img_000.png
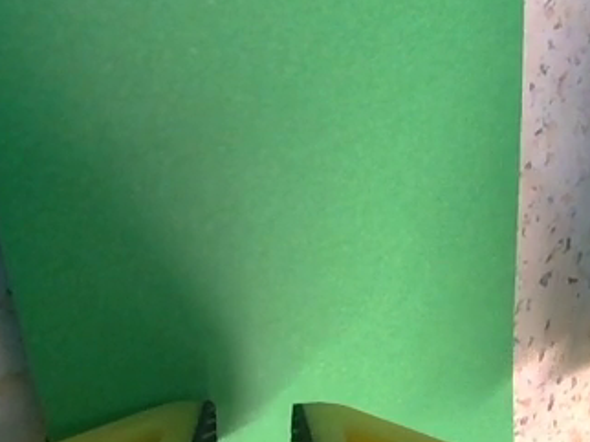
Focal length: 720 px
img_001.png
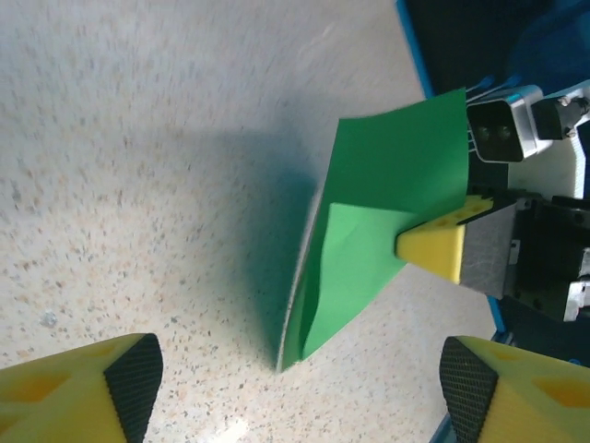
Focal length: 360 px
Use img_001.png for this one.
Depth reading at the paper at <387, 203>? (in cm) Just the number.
22.8
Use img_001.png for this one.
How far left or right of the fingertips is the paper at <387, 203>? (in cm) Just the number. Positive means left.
-5.5
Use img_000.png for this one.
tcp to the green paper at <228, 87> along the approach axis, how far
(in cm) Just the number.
2.1
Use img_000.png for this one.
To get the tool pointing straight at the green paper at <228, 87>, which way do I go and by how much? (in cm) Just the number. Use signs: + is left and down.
(0.4, -4.1)
